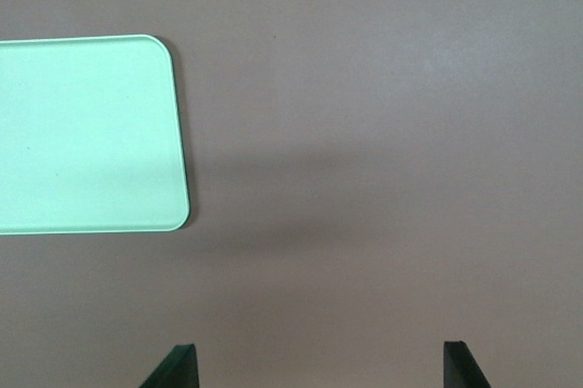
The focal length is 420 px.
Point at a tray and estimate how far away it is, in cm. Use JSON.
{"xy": [92, 162], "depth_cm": 58.4}
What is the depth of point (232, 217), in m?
0.594
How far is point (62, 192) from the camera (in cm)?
59.7
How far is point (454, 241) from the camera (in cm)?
58.5
